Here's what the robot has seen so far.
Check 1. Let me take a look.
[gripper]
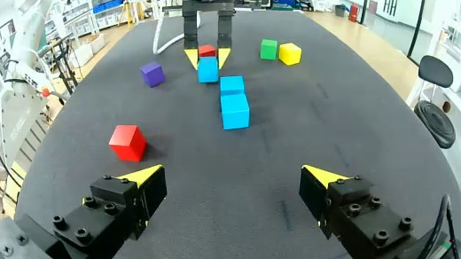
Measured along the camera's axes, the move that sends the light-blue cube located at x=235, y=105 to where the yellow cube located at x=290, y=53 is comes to 0.098 m right, 0.093 m up and 0.114 m forward.
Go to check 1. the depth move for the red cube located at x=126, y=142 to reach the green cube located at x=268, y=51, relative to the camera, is farther
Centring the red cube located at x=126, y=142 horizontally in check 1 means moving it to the right.
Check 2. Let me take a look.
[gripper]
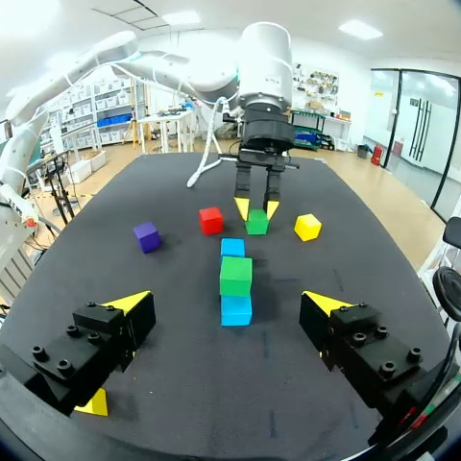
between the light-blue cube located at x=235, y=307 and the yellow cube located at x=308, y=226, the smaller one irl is the light-blue cube.
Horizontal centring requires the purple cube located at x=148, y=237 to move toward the right.
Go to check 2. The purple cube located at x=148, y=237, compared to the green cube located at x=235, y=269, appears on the left side in the image.
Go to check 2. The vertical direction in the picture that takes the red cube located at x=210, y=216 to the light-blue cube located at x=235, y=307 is down.
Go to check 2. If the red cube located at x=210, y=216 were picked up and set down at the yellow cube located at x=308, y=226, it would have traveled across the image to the right.
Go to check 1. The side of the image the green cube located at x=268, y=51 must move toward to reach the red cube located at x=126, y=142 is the left.
